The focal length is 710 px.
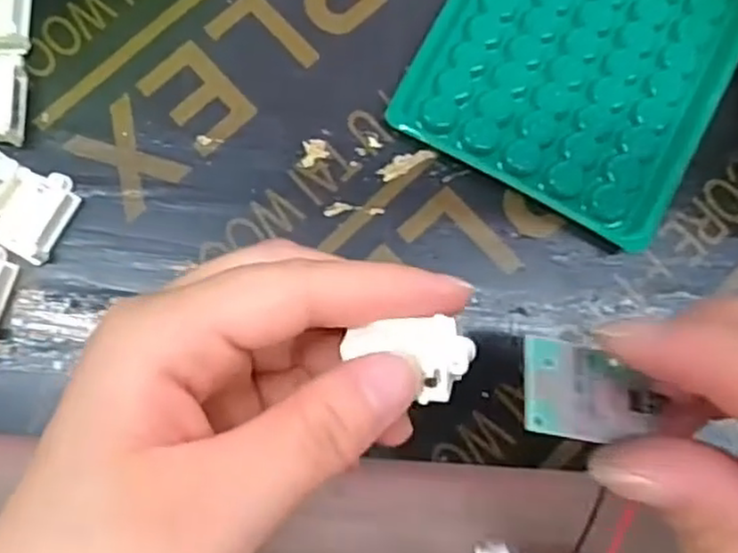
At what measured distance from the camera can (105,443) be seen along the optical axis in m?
0.142

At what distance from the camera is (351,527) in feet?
0.709

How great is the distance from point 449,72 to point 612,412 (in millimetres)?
135

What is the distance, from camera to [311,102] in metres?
0.243

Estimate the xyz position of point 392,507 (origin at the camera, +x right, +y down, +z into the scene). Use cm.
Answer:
(0.5, 6.9, 22.1)

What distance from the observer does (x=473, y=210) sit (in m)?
0.248

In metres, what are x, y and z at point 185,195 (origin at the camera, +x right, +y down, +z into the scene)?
(-0.063, -0.028, 0.232)

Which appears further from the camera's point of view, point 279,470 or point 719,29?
point 719,29

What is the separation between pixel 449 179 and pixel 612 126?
0.058 meters

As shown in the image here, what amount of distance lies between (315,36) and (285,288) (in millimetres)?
123

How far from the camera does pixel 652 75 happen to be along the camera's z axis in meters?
0.260

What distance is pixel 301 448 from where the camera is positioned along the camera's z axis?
148 millimetres

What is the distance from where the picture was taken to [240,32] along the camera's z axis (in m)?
0.242

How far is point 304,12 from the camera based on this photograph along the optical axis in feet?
0.808

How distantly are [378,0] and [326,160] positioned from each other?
0.062 m

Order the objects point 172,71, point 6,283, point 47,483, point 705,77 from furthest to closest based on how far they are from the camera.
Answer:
point 705,77
point 172,71
point 6,283
point 47,483

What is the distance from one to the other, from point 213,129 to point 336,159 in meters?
0.044

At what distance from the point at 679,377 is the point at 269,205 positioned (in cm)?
13.5

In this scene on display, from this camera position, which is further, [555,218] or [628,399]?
[555,218]

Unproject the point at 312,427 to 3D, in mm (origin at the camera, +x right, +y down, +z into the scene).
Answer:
(-13, 31, 150)

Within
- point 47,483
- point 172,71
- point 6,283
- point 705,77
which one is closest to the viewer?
point 47,483

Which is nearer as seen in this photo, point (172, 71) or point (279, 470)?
point (279, 470)

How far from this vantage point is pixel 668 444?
0.498 ft
